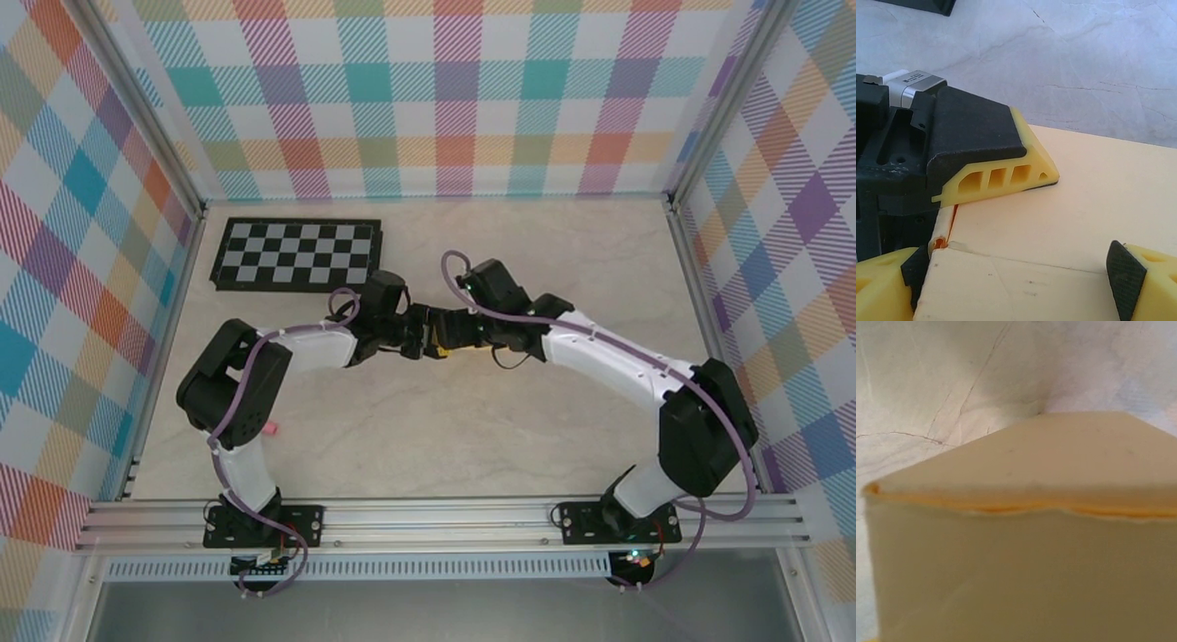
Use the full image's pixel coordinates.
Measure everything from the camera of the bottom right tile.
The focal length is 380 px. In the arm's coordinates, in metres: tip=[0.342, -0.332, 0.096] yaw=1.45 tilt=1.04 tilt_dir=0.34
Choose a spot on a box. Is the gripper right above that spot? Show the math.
Box: pixel (1080, 613)
Spot straight below the gripper: (889, 400)
Error right in the image ≈ 0.007 m
Error up in the image ≈ 0.049 m, ignoring height (the point only appears below the landing spot because of the viewpoint)
Image right, in the arm's axes = (cos(yaw), sin(yaw)) = (cos(1.45), sin(1.45)) = (0.121, 0.993)
Image up, in the arm's axes = (-sin(yaw), cos(yaw)) = (-0.993, 0.121)
Move = error right × image right + error up × image up = 0.007 × (0.121, 0.993) + 0.049 × (-0.993, 0.121) = (-0.048, 0.013) m
New position = tip + move = (0.342, -0.332) + (-0.048, 0.013) = (0.294, -0.319) m
Distance to move = √((-0.048)² + 0.013²) = 0.050 m
Lined up (within 0.02 m)? 0.050 ≥ 0.02, so no
